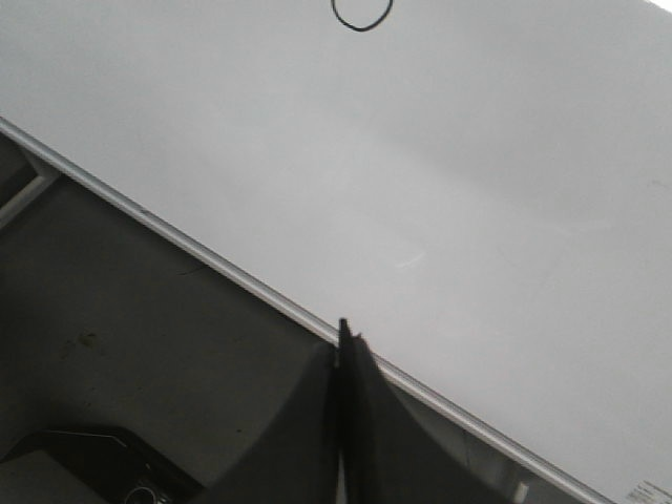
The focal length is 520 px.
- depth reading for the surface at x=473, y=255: 40 cm
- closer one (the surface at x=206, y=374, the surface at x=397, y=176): the surface at x=397, y=176
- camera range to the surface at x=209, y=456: 105 cm
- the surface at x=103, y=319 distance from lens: 116 cm
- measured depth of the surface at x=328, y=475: 7 cm
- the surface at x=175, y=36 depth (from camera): 43 cm
